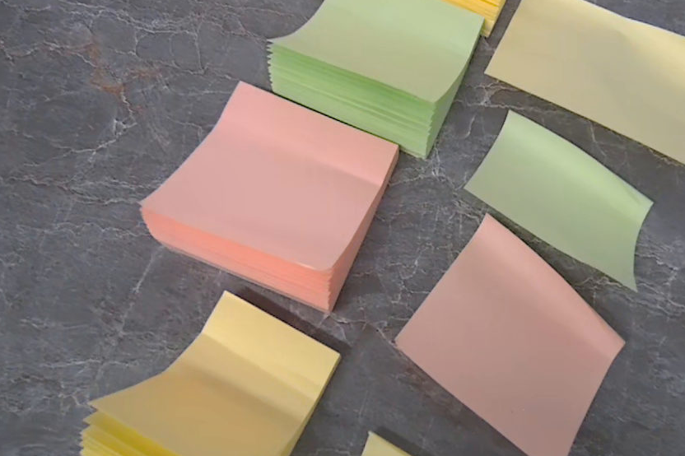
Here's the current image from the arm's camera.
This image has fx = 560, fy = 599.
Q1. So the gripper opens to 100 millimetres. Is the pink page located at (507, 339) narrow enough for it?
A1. Yes.

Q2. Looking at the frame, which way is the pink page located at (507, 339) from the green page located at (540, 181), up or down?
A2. Down.

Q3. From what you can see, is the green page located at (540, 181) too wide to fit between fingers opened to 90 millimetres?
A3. No.

